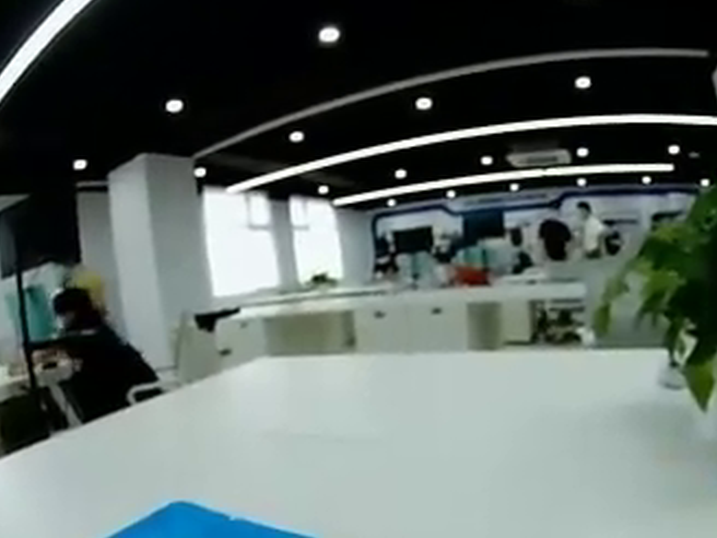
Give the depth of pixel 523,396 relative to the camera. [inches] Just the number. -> 28.6
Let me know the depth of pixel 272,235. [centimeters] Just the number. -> 593.2
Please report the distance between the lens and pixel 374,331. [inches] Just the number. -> 117.8
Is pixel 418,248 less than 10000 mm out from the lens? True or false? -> True.
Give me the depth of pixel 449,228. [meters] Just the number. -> 5.552
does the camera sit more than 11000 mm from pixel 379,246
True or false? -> False.
